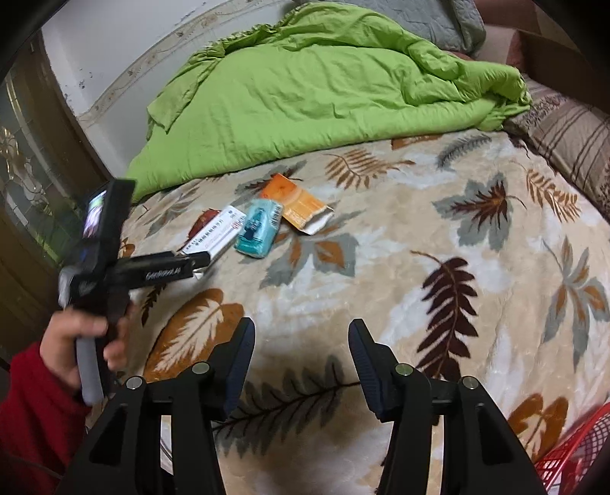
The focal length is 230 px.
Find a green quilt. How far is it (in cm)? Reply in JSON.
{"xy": [331, 76], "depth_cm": 44.0}
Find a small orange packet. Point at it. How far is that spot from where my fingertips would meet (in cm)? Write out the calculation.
Where the fingertips would meet: pixel (302, 327), depth ≈ 12.9 cm
Small orange packet: pixel (305, 212), depth ≈ 29.0 cm
Ahead = object depth - fingertip depth = 29.0 - 12.9 = 16.1 cm
Right of the fingertips ≈ 0.5 cm
Down from the fingertips ≈ -10.1 cm
Total distance = √(ahead² + right² + down²) = √(16.1² + 0.5² + (-10.1)²) = 19.0 cm
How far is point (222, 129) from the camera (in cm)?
48.5
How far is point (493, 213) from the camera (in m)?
0.219
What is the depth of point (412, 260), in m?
0.224
